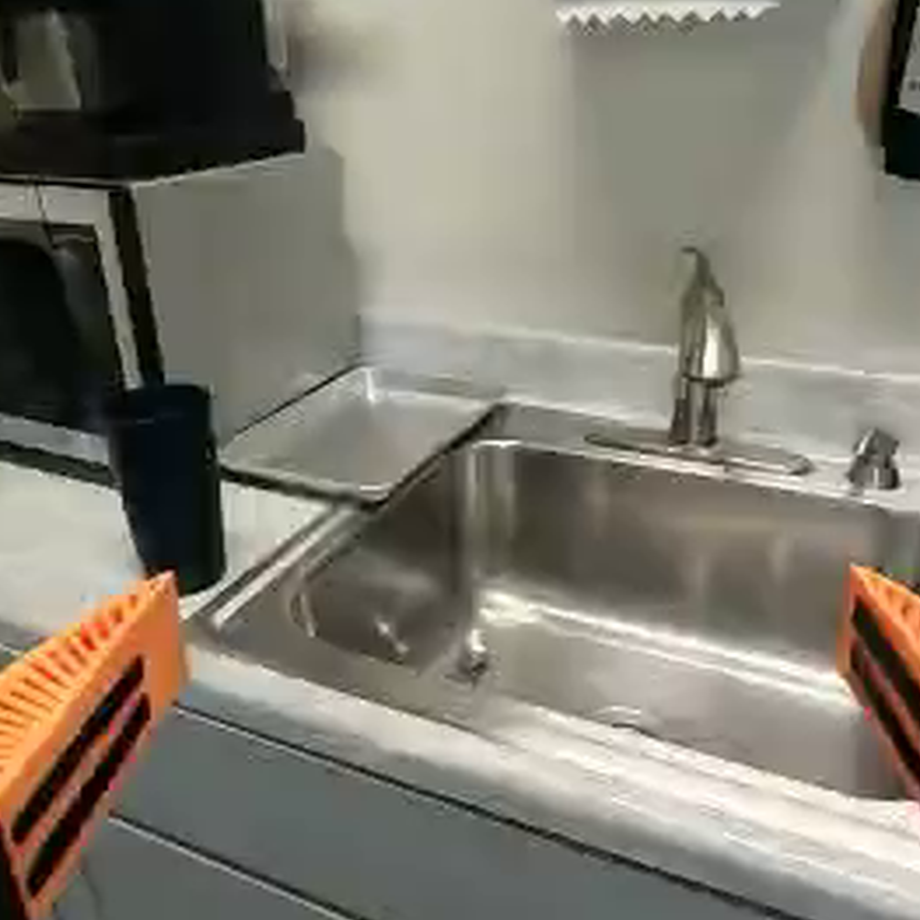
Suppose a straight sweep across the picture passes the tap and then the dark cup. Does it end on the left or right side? left
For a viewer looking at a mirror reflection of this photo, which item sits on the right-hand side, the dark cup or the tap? the dark cup
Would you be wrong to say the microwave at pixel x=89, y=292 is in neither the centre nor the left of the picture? yes
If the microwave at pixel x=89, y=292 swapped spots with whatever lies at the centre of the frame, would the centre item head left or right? left
